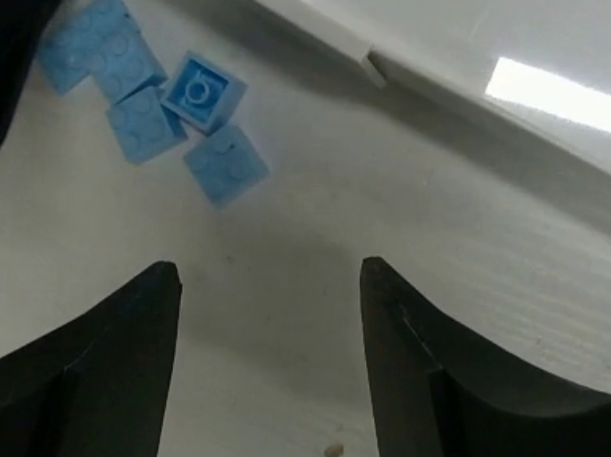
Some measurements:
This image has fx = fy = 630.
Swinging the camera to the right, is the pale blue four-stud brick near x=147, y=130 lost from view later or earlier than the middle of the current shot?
earlier

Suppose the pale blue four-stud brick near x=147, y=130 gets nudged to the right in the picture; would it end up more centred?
yes

